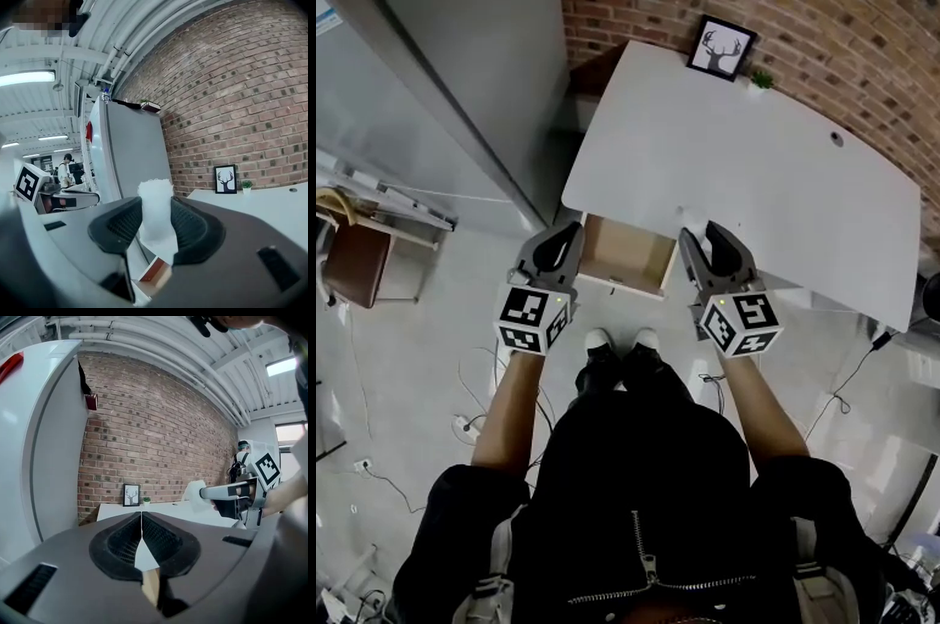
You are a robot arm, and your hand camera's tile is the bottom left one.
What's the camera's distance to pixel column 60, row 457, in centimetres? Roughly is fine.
Roughly 27 centimetres.

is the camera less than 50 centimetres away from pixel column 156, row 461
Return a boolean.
False

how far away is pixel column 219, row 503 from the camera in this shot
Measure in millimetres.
Roughly 190 millimetres from the viewpoint.

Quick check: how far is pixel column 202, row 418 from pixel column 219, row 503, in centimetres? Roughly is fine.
About 154 centimetres, straight-line.

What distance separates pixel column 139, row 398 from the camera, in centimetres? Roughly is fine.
Close to 79 centimetres.

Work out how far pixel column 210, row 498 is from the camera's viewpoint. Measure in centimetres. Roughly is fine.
18 centimetres from the camera.

